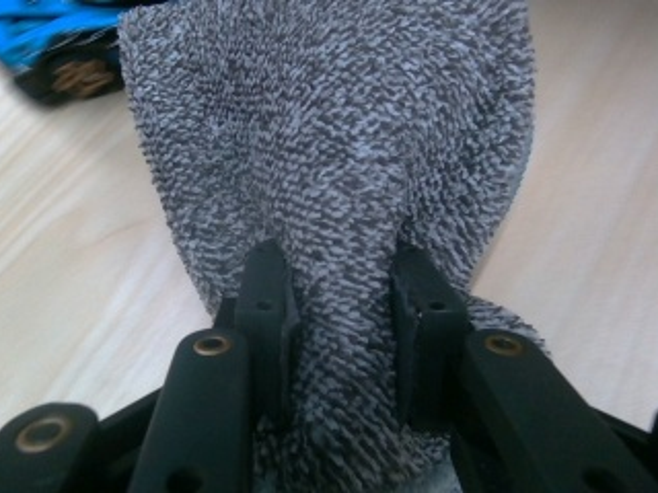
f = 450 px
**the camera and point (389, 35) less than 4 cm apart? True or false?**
false

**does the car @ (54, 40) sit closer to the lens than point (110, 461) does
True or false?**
false

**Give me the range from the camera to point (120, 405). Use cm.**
12.8

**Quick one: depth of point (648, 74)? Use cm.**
17.9

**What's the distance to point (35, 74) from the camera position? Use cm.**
13.9

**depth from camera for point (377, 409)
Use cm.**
8.3

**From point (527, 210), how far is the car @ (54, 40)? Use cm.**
16.6

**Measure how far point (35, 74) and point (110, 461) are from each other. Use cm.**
13.5

